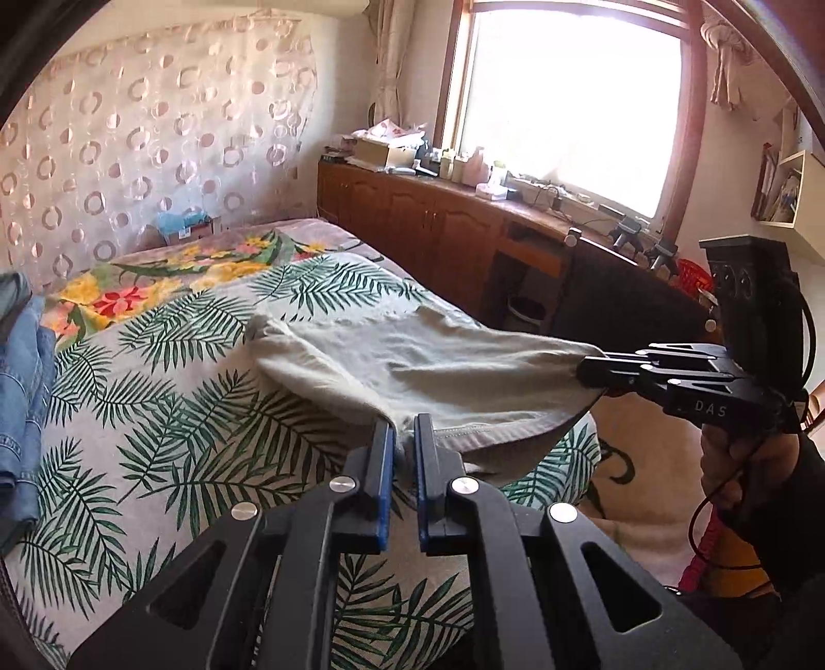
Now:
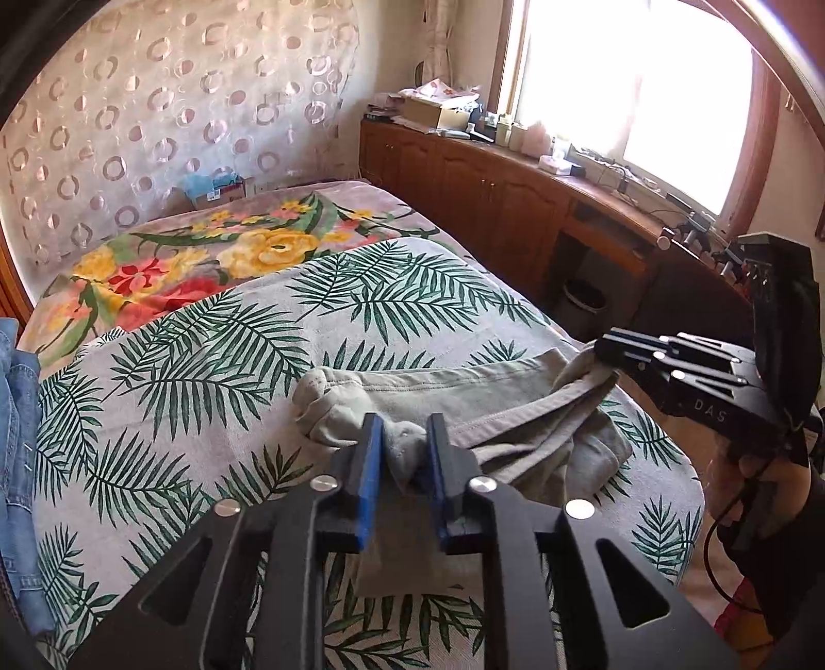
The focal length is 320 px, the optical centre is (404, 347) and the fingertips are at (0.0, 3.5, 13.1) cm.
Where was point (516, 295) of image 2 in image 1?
[429, 294]
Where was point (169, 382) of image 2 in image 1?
[165, 342]
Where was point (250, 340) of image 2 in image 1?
[221, 316]
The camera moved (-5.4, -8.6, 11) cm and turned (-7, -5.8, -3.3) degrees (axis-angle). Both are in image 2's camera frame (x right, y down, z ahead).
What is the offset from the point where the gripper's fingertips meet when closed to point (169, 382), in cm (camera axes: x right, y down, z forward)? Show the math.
Match in image 1: (165, 342)
Lens distortion: too large to triangulate
Depth by eye ~ 20.4 cm
Right of the camera ~ -18.7 cm
Down from the camera ~ 2.8 cm
From the fingertips = (right, down, depth) - fingertips = (-18.7, 2.8, 20.4) - (0.0, 3.5, 13.1) = (-18.7, -0.7, 7.3) cm
Would closing now pinch that exact spot? no
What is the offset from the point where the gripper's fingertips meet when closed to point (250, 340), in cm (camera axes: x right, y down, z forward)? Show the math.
Match in image 1: (221, 316)
Lens distortion: too large to triangulate
Depth by eye ~ 24.6 cm
Right of the camera ~ -12.9 cm
Down from the camera ~ -0.6 cm
From the fingertips = (right, down, depth) - fingertips = (-12.9, -0.6, 24.6) - (0.0, 3.5, 13.1) = (-12.9, -4.1, 11.5) cm
Would closing now pinch that exact spot? no
